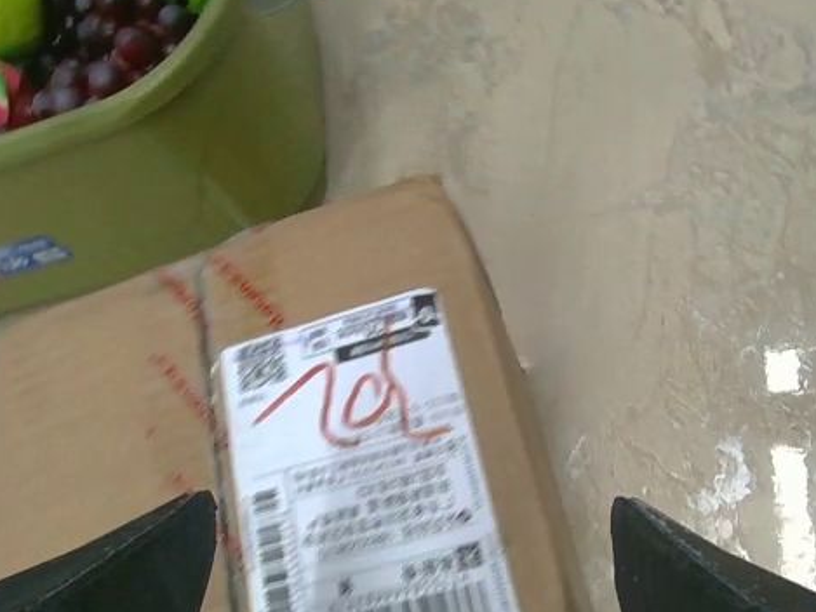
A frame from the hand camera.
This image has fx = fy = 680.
(1) What's the depth to the box at 110,428 in cm?
Solution: 22.6 cm.
(2) Before grasping the box at 110,428, should you move the gripper right? Answer yes or no.
Solution: No.
